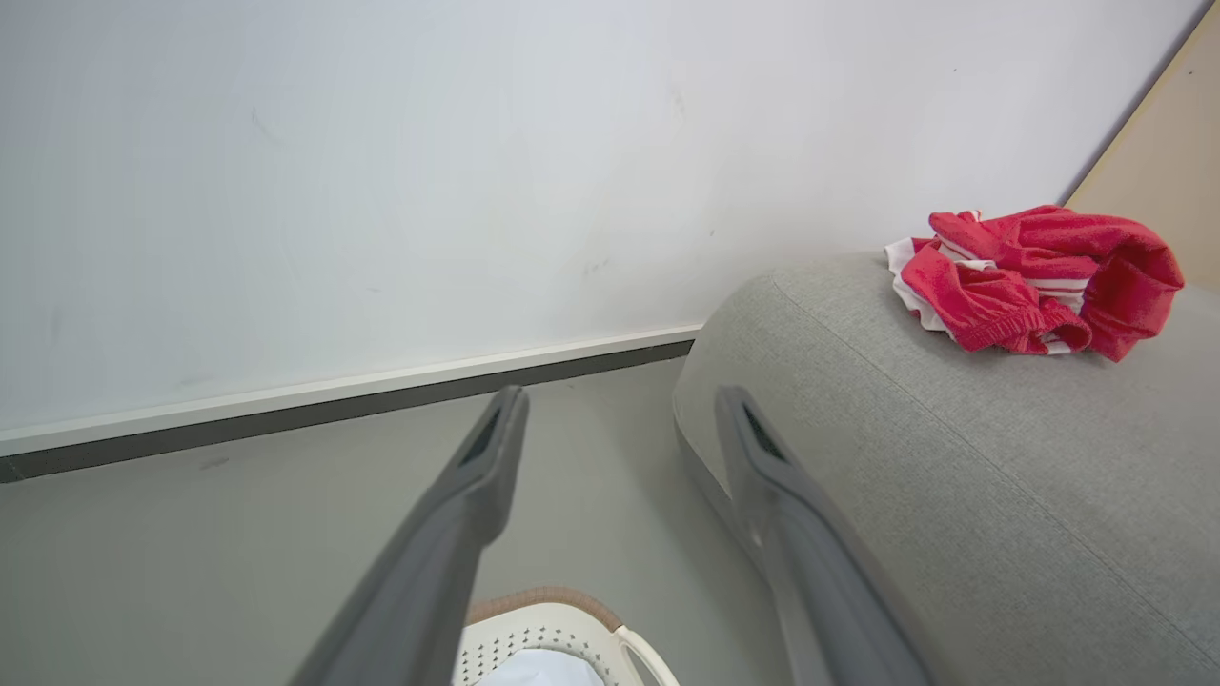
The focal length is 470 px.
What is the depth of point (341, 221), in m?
0.47
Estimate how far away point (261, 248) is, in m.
0.46
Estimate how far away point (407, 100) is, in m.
0.43
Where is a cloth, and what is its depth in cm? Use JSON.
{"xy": [1048, 279], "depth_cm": 37.7}
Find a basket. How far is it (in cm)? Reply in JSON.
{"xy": [548, 617], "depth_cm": 37.9}
